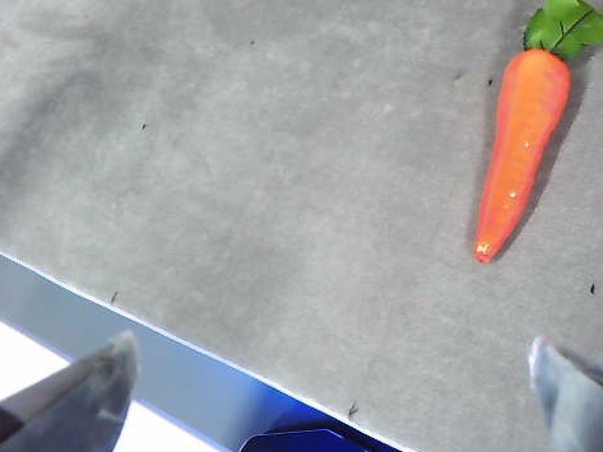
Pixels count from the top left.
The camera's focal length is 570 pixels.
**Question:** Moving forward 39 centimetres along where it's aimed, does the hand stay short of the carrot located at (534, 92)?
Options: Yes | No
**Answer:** No

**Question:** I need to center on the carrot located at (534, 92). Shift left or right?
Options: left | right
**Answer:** right

